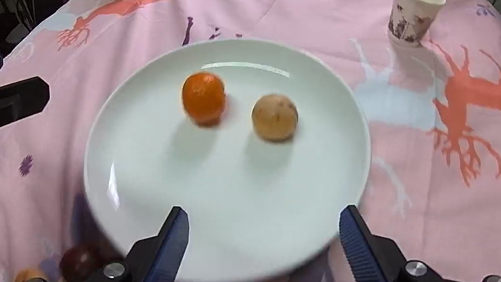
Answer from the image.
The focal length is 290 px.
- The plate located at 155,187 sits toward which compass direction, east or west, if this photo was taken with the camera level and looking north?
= west
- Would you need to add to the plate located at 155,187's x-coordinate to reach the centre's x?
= yes
